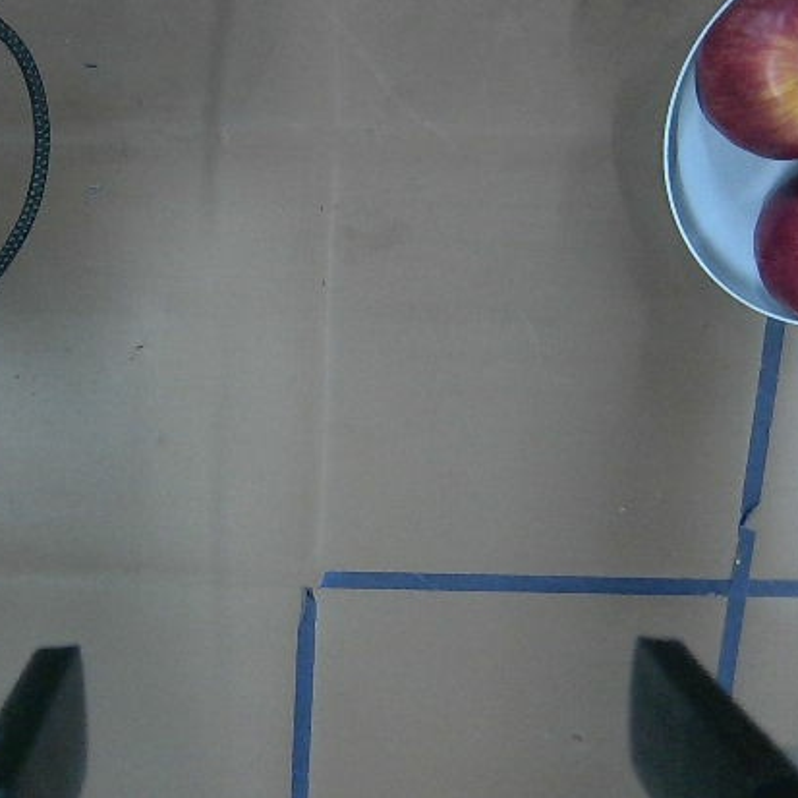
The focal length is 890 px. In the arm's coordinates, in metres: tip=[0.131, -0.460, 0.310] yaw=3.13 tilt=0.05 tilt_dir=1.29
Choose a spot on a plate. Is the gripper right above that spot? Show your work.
Plate: pixel (717, 180)
Going straight down, the gripper lands at: (319, 366)
Offset right in the picture ≈ 0.196 m
Offset up in the picture ≈ 0.093 m
Picture right, in the arm's axes = (cos(yaw), sin(yaw)) = (cos(3.13), sin(3.13)) = (-1.000, 0.012)
Picture up, in the arm's axes = (-sin(yaw), cos(yaw)) = (-0.012, -1.000)
Move = offset right × picture right + offset up × picture up = 0.196 × (-1.000, 0.012) + 0.093 × (-0.012, -1.000) = (-0.197, -0.091) m
New position = tip + move = (0.131, -0.460) + (-0.197, -0.091) = (-0.066, -0.551) m
Length of the move = √((-0.197)² + (-0.091)²) = 0.217 m
Lined up (within 0.02 m)? 0.217 ≥ 0.02, so no
